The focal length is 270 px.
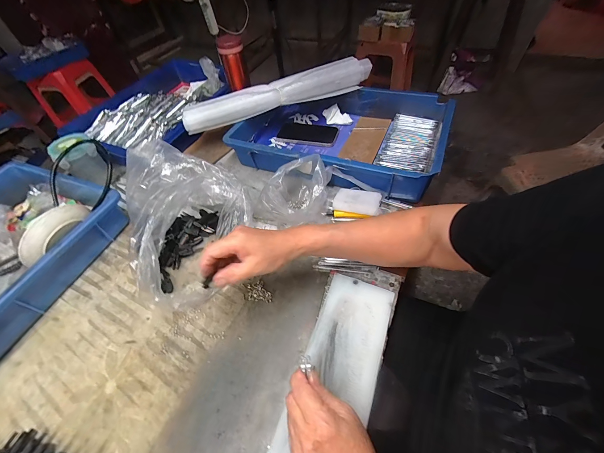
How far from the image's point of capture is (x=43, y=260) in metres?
0.398

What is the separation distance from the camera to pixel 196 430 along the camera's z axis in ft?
1.044

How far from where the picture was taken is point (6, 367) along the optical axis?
38.1cm

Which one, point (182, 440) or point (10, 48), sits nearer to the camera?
point (182, 440)

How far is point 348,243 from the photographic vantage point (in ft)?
1.107

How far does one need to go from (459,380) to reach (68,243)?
56.4 cm

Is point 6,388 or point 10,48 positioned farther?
point 10,48

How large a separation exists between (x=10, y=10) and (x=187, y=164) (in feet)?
6.401

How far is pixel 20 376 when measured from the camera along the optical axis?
1.221 ft

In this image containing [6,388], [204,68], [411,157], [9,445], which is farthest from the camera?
[204,68]

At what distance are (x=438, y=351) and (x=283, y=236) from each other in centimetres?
28.7

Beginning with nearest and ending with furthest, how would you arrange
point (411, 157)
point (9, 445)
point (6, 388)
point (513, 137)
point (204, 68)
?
point (9, 445), point (6, 388), point (411, 157), point (204, 68), point (513, 137)

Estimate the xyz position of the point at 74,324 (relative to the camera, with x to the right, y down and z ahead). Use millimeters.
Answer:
(-354, 152, 415)

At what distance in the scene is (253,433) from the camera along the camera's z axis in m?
0.311

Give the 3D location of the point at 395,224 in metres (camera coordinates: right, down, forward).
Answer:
(0.118, -0.002, 0.336)

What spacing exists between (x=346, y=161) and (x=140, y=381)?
45.2 cm

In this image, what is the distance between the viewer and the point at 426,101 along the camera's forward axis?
578mm

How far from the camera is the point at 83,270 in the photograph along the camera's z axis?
0.473 metres

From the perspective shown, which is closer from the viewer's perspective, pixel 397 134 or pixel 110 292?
pixel 110 292

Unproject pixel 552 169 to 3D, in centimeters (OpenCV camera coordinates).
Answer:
(74.0, -16.8, 78.8)

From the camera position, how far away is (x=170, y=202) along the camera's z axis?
38.6 centimetres

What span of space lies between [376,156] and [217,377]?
0.493 m

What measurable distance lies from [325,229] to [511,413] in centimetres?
23.4
